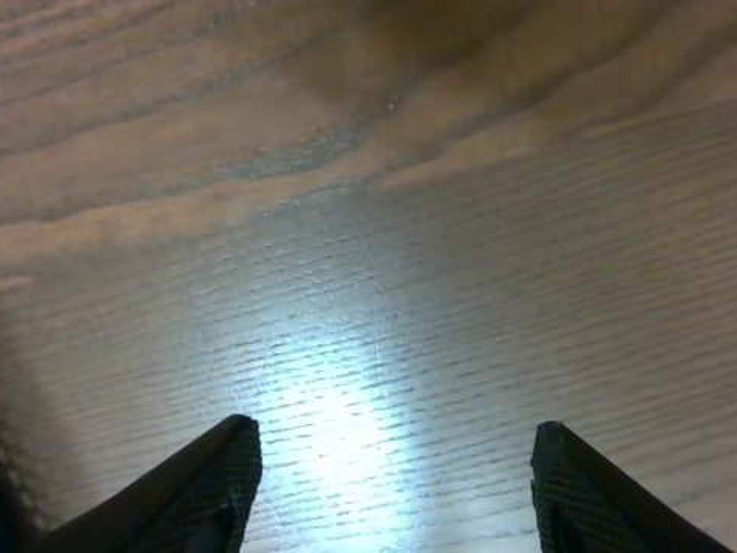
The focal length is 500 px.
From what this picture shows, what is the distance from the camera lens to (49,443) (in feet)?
0.72

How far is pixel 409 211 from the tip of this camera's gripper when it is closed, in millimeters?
106

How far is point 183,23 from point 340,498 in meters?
0.20

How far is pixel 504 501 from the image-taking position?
0.703ft

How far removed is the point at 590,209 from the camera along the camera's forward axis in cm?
17.8

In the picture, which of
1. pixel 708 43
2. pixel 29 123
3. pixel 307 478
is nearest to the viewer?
pixel 708 43

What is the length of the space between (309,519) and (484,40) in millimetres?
207

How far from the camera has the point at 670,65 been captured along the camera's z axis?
0.16 m

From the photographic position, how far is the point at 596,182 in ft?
0.57

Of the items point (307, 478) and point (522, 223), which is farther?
point (307, 478)

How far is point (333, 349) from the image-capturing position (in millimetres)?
200

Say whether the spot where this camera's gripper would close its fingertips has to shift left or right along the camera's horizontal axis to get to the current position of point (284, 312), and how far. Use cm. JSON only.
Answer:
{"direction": "left", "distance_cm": 3.7}

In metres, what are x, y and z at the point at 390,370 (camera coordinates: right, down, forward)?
(0.009, 0.038, 0.201)

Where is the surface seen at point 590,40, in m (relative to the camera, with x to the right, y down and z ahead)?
(0.075, -0.079, 0.163)

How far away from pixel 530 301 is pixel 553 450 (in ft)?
0.37

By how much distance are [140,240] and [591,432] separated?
0.20 metres

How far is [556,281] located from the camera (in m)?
0.19

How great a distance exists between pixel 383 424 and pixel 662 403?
11.5 cm

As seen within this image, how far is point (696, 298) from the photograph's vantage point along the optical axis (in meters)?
0.18

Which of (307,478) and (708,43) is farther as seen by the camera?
(307,478)

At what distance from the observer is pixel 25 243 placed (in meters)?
0.20

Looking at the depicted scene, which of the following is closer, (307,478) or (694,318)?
(694,318)

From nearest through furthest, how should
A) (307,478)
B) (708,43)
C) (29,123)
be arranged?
(708,43) < (29,123) < (307,478)

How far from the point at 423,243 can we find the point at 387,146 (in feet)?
0.12

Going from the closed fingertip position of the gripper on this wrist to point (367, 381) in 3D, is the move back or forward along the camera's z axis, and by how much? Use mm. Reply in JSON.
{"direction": "forward", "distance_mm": 108}

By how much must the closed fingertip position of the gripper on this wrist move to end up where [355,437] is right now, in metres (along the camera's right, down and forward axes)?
(-0.010, 0.033, 0.115)

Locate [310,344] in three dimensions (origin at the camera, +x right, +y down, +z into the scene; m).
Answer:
(-0.023, 0.027, 0.200)
